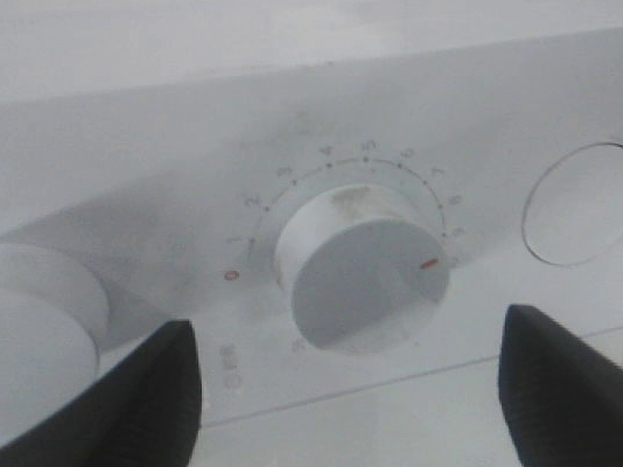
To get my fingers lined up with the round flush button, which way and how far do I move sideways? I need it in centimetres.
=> right by 6.4
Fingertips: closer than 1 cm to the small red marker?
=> no
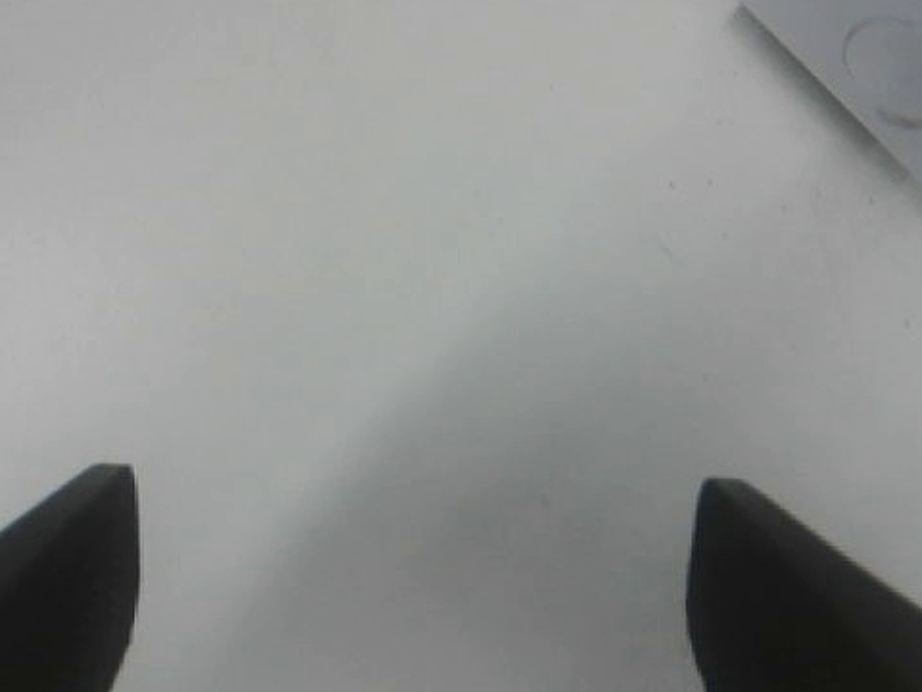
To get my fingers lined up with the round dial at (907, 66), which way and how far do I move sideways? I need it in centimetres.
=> right by 13.0
